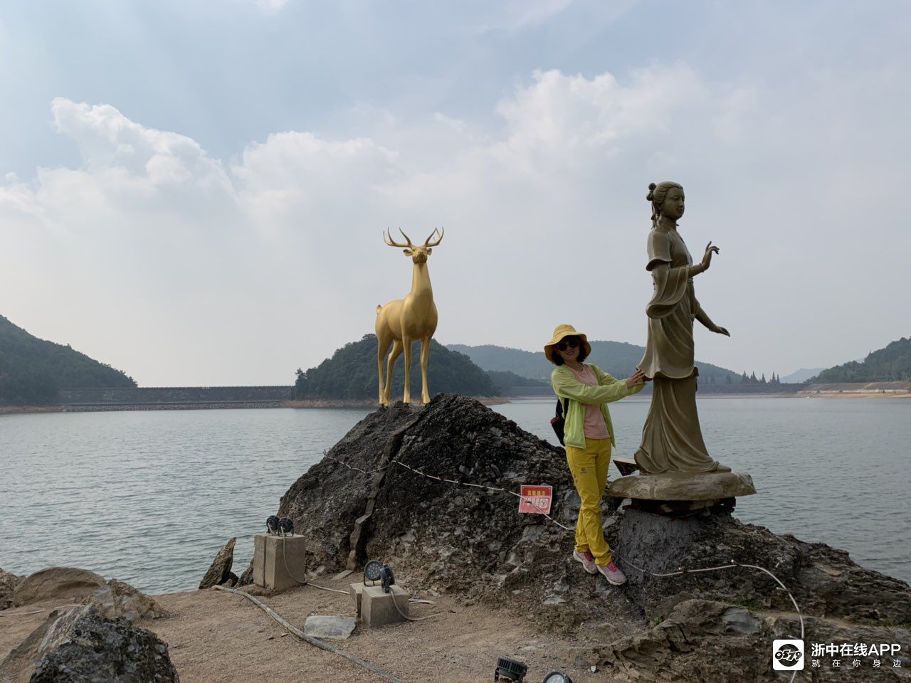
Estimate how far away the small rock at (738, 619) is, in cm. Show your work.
Endpoints: (721, 618), (758, 623)
Physical size ≈ 28.6 cm
Size in pixels = √((758 − 721)² + (623 − 618)²) = 37 px
Focal length ≈ 640 px
Distance = focal length × physical size ÷ size in pixels = 640 × 28.6 ÷ 37 = 494.7 cm
